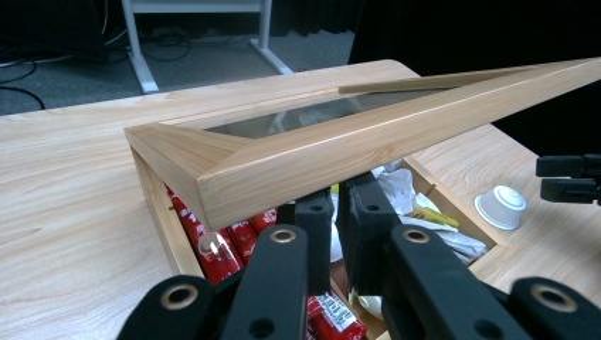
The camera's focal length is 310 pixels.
Operator: Checking: how far is pixel (461, 225) from the raised lid at pixel (298, 159)? [mm] A rough figure will do. Format: JSON
Robot: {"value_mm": 228}
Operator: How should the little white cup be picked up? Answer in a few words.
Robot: Gently, by its sides, without squeezing hard.
Operator: Estimate depth: the raised lid at pixel (298, 159). [mm] A rough figure will do. Format: JSON
Robot: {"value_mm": 80}
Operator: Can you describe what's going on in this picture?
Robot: A black robotic gripper is reaching toward an open wooden box on a light wood table, with the box's framed lid tilted up. Inside are red packages on one side and crumpled white wrappings on the other. A small white cup lies on the table to the right, and the legs of a white desk stand on a grey floor behind.
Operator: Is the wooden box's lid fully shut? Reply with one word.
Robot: No
